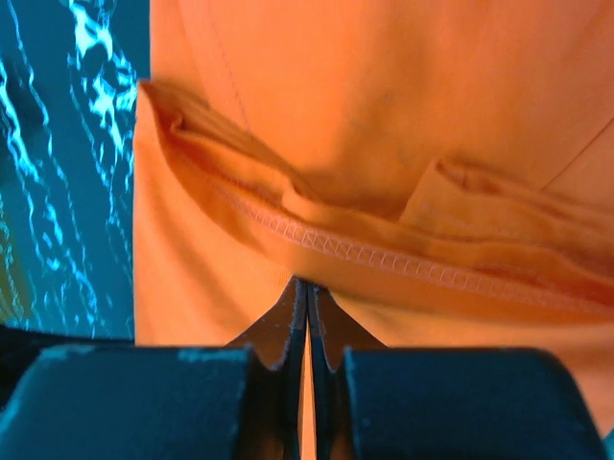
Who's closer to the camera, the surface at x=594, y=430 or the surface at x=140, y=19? The surface at x=594, y=430
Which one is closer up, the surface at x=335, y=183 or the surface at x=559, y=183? The surface at x=559, y=183
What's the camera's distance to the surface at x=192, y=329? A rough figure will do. ~8 inches
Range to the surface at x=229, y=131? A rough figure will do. ~6 inches
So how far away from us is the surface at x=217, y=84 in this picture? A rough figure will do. ~6 inches
